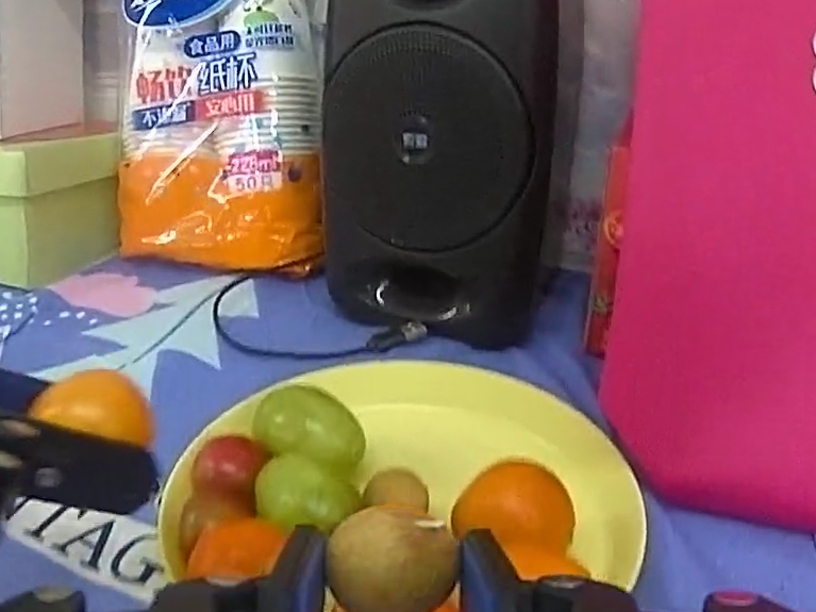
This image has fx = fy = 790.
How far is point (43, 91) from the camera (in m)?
0.552
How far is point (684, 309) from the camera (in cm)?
29.3
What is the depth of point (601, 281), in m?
0.406
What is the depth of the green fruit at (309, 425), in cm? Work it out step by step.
True size ≈ 4.8 cm
Edge pixels: (257, 410), (365, 442)
Size in pixels = √((365 - 257)² + (442 - 410)²) = 113 px
Distance from the camera = focal length · true size / size in pixels = 790 · 4.8 / 113 = 33.6 cm
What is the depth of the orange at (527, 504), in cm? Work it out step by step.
True size ≈ 4.1 cm
Edge pixels: (458, 500), (573, 507)
Size in pixels = √((573 - 458)² + (507 - 500)²) = 115 px
Distance from the camera = focal length · true size / size in pixels = 790 · 4.1 / 115 = 28.2 cm
